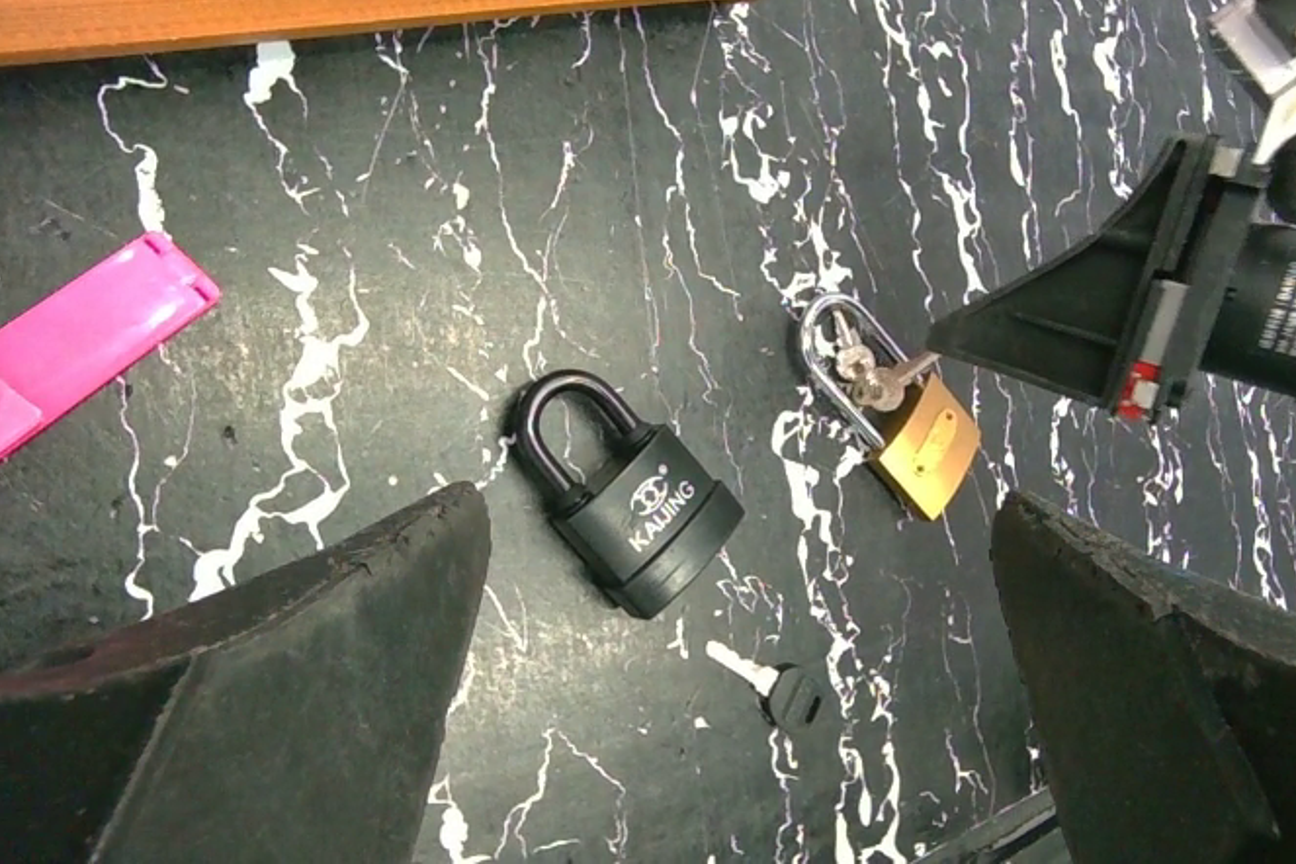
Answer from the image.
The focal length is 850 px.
Would the black padlock go between two walls 30 millimetres apart? Answer in JSON.
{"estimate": false}
Need the black padlock's length. Answer in mm. Answer in JSON.
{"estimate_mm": 89}
